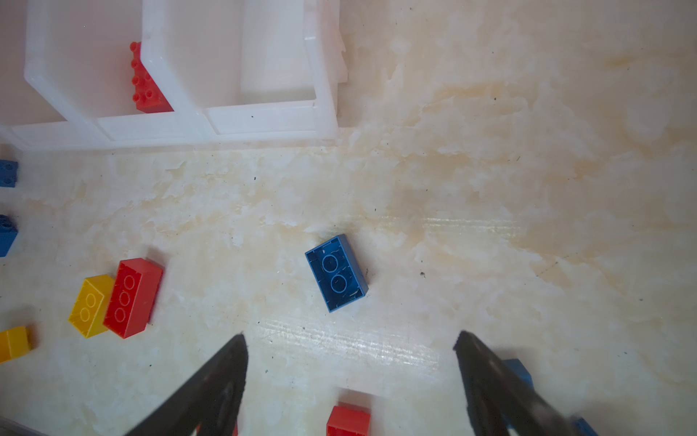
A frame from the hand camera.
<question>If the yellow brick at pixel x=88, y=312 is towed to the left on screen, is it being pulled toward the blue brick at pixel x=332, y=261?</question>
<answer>No</answer>
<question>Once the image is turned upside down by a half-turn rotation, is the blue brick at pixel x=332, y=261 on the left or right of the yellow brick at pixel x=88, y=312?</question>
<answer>Left</answer>
